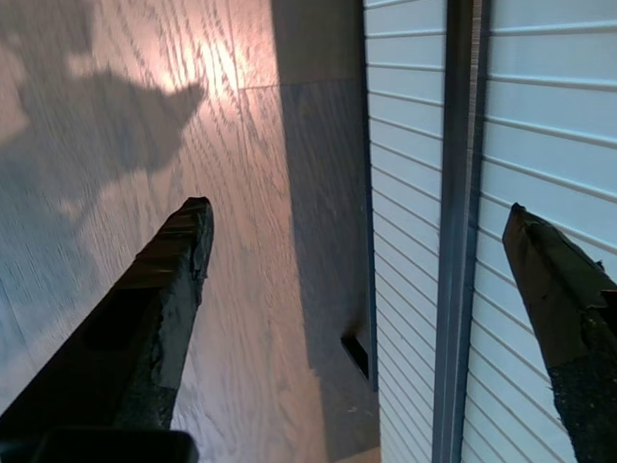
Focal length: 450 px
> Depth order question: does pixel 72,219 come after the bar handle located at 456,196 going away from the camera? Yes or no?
Yes
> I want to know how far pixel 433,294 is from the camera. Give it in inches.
13.3 inches
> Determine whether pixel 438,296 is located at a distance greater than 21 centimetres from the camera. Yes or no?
Yes
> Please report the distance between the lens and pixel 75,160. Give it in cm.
43.6 centimetres
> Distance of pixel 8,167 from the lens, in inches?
16.6 inches
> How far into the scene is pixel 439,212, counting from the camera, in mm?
308 millimetres
